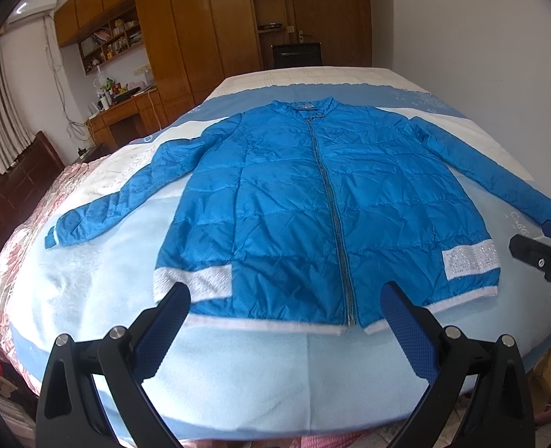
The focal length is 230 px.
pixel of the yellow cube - No yellow cube visible.
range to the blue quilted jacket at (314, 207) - 27.4 cm.
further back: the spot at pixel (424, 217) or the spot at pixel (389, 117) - The spot at pixel (389, 117).
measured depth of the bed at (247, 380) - 17.4 cm.
